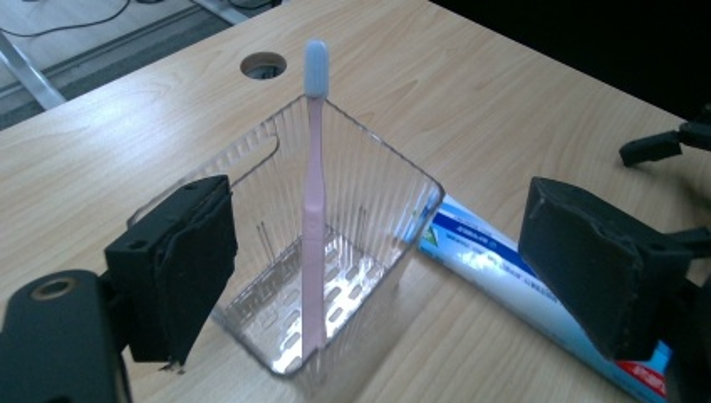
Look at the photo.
**i need the depth for the pale pink toothbrush @ [312, 209]
(in millimeters) Roughly is fine.**
193 mm

**i need the depth for the toothpaste tube @ [520, 277]
(in millimeters) Roughly is fine.**
236 mm

**i need the depth for the spot at [192, 294]
(in millimeters) Roughly is fine.**
79 mm

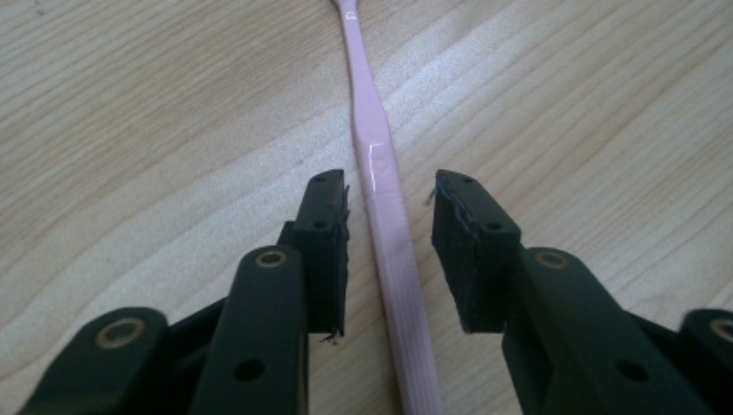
**i need the depth for the spot at [14, 201]
(in millimeters) Roughly is fine.**
120 mm

**i need the depth for the handle @ [381, 182]
(in millimeters) Roughly is fine.**
132 mm

**i need the depth for the spot at [182, 353]
(in millimeters) Roughly is fine.**
65 mm

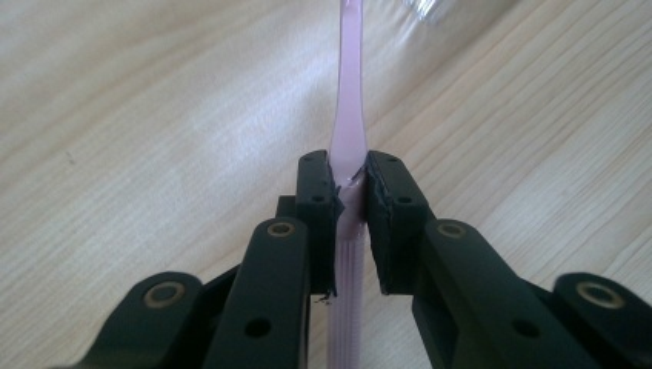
**i need the depth for the spot at [63, 34]
(in millimeters) Roughly is fine.**
159 mm

**i need the depth for the wooden table @ [140, 116]
(in millimeters) Roughly is fine.**
161 mm

**i need the depth for the spot at [74, 131]
(in millimeters) Roughly is fine.**
158 mm

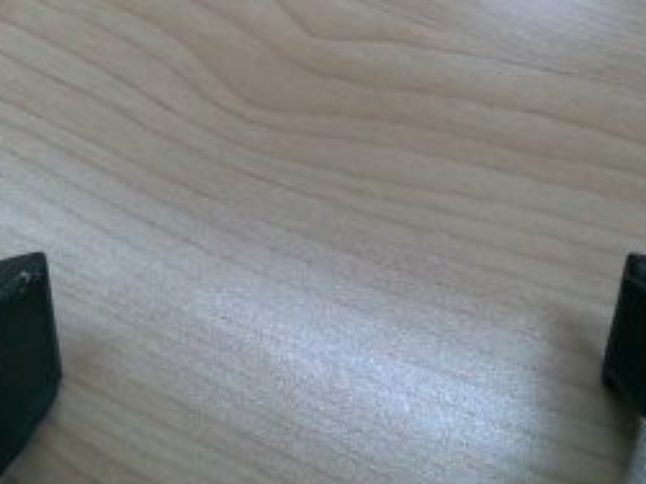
**i need the depth for the spot at [147, 109]
(in millimeters) Roughly is fine.**
121 mm

**i need the depth for the spot at [541, 305]
(in millimeters) Roughly is fine.**
108 mm

**i need the depth for the spot at [359, 366]
(in millimeters) Roughly is fine.**
100 mm

